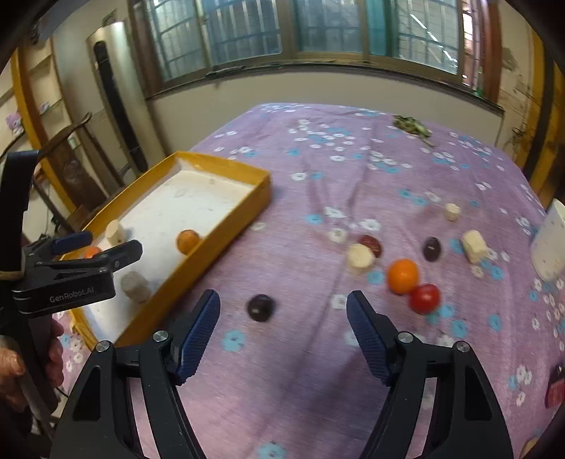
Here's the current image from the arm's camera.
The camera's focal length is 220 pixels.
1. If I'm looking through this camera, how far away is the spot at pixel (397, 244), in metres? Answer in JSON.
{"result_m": 0.226}
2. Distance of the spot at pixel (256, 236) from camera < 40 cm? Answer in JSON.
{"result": true}
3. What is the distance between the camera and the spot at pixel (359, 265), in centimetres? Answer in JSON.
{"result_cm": 20.4}
